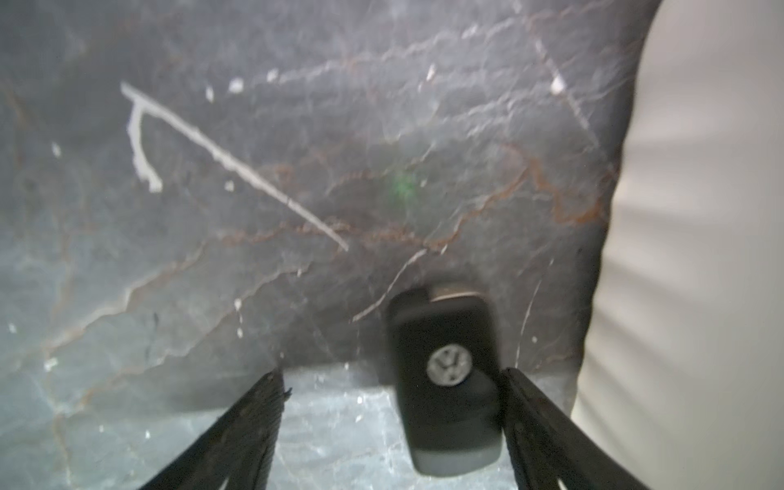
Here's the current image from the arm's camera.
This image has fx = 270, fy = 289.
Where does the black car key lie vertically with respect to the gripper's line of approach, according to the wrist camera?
1.3 cm up
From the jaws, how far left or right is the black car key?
1.6 cm right
